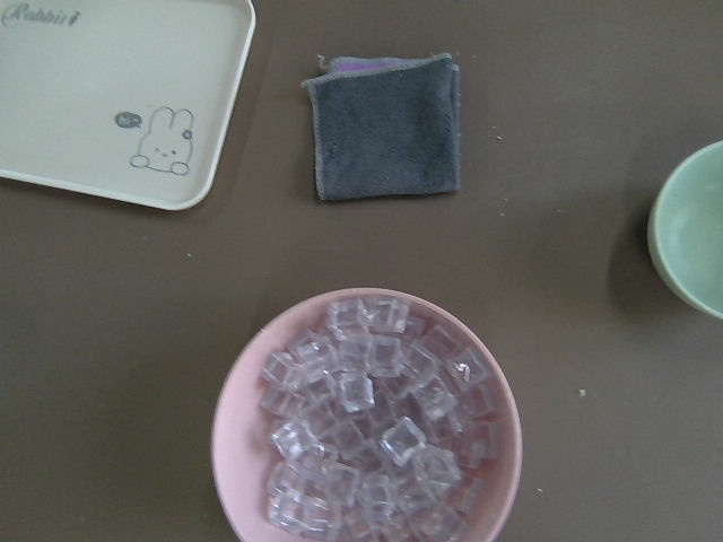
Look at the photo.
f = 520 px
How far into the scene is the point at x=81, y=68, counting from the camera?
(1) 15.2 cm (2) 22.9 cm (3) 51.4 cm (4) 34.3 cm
(3)
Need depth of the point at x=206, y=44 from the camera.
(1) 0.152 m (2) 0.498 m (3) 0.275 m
(2)
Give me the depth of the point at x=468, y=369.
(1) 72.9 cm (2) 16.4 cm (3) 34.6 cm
(3)
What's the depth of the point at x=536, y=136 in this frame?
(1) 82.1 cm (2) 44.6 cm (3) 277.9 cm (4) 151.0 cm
(2)
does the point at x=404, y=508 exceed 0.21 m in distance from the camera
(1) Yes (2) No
(1)
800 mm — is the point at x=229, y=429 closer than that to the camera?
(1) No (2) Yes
(2)
